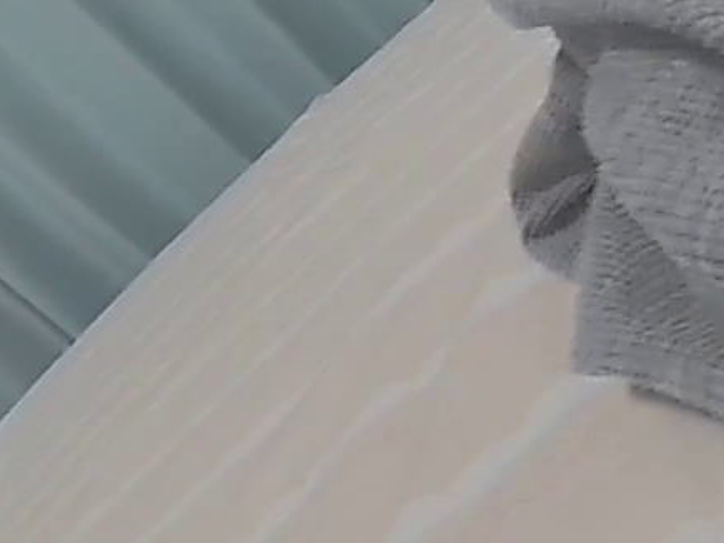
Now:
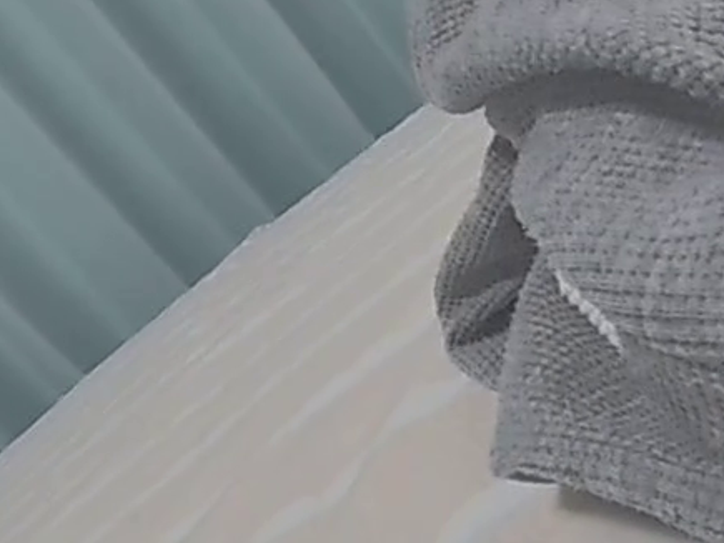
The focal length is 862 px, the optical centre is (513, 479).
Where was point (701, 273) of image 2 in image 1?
out of view
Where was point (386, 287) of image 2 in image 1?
[458, 169]
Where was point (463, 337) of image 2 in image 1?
[537, 230]
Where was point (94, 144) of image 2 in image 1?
[143, 23]
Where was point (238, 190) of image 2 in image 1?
[293, 60]
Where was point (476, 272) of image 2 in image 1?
[546, 170]
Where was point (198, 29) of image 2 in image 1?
out of view
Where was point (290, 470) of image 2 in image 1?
[381, 354]
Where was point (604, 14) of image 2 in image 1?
out of view
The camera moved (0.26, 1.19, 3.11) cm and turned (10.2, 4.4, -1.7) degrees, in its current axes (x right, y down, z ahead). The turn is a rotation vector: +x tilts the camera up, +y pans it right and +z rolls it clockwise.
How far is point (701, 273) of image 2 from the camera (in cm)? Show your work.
In image 1: out of view, so can't triangulate
Depth: about 11.5 cm
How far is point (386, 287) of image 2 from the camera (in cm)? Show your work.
In image 1: (458, 169)
Lens distortion: too large to triangulate
Depth: about 41.3 cm
